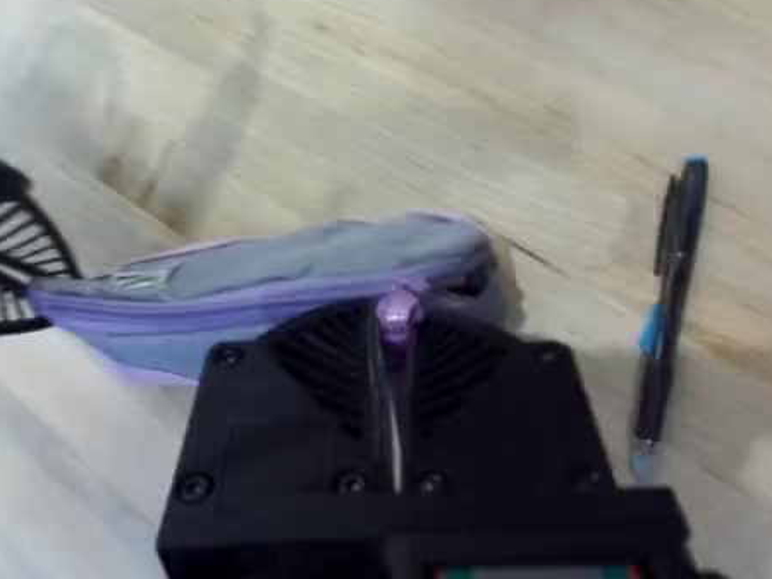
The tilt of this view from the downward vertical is 18°.
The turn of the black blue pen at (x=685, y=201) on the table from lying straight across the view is 77°.
